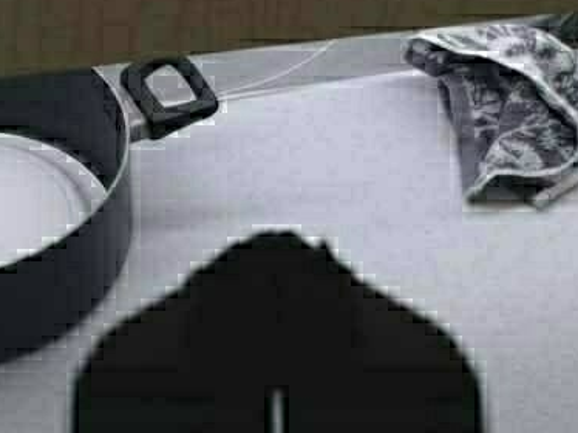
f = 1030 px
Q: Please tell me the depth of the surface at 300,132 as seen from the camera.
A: It's roughly 813 millimeters from the lens.
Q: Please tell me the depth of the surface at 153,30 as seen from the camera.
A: It's roughly 364 millimeters from the lens.
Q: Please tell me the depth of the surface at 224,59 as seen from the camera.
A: It's roughly 800 millimeters from the lens.
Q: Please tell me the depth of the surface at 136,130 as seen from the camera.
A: It's roughly 694 millimeters from the lens.
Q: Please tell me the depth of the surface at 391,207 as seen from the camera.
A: It's roughly 764 millimeters from the lens.
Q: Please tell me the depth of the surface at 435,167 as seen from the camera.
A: It's roughly 797 millimeters from the lens.
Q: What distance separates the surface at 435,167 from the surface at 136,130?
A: Just about 241 millimeters.
